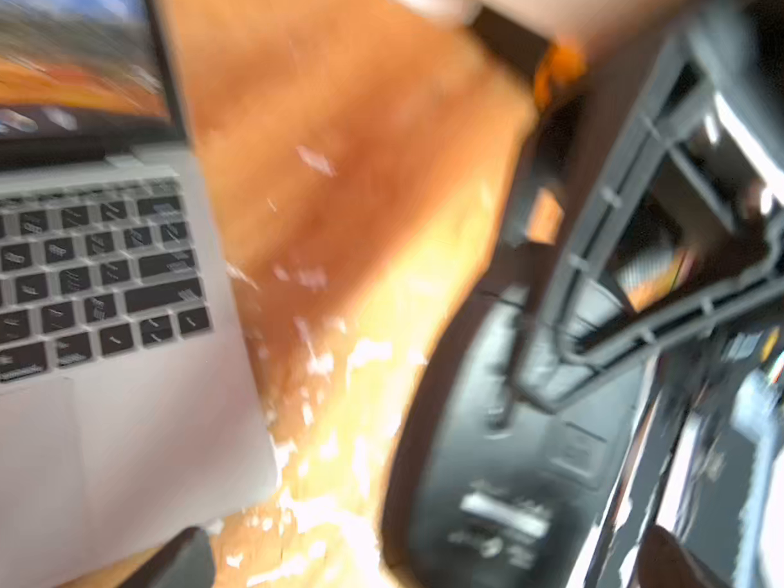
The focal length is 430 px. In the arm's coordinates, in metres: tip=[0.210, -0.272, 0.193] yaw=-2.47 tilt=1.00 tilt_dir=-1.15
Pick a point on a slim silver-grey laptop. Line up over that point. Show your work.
Slim silver-grey laptop: at (27, 411)
Where the gripper would land: (406, 549)
Gap right in the image ~ -0.142 m
Gap up in the image ~ 0.057 m
Image right, in the arm's axes = (cos(yaw), sin(yaw)) = (cos(-2.47), sin(-2.47)) = (-0.783, -0.622)
Image up, in the arm's axes = (-sin(yaw), cos(yaw)) = (0.622, -0.783)
Move = gap right * image right + gap up * image up = -0.142 * (-0.783, -0.622) + 0.057 * (0.622, -0.783) = (0.147, 0.044) m
Target = tip + move = (0.210, -0.272) + (0.147, 0.044) = (0.357, -0.228) m
Length of the move = sqrt(0.147**2 + 0.044**2) = 0.153 m
Already lined up (within 0.02 m)? 0.153 >= 0.02, so no
